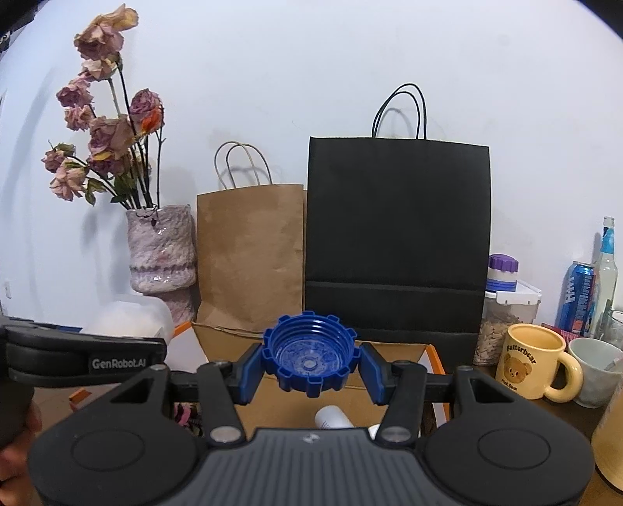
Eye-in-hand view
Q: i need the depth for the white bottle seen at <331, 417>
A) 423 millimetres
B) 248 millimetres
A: B
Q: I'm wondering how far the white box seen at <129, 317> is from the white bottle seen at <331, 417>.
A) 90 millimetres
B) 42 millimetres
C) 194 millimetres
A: C
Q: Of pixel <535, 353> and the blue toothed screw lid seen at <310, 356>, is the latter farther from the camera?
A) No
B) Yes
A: A
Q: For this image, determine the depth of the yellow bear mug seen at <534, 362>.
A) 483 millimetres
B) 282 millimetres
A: B
